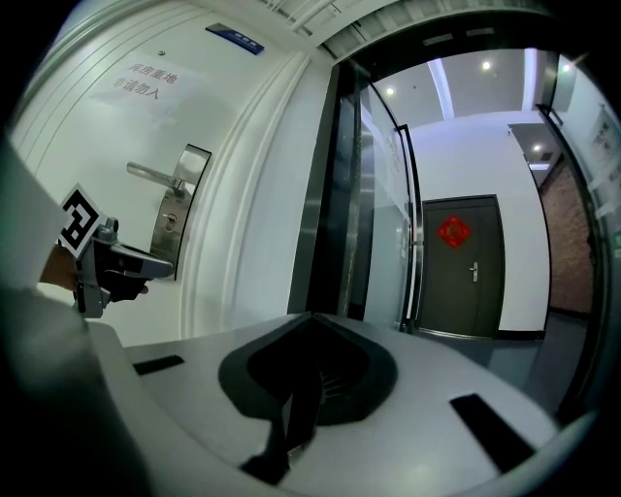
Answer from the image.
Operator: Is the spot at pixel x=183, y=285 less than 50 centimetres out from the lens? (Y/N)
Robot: Y
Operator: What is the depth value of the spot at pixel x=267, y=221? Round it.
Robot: About 39 centimetres
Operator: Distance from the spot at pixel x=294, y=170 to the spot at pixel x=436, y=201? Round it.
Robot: About 322 centimetres
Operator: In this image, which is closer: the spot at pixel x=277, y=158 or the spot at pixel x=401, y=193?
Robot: The spot at pixel x=277, y=158
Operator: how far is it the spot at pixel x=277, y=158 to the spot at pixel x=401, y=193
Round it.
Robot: About 79 centimetres
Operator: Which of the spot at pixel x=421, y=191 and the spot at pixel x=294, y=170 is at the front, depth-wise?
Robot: The spot at pixel x=294, y=170
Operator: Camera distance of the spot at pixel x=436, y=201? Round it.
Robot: About 235 centimetres
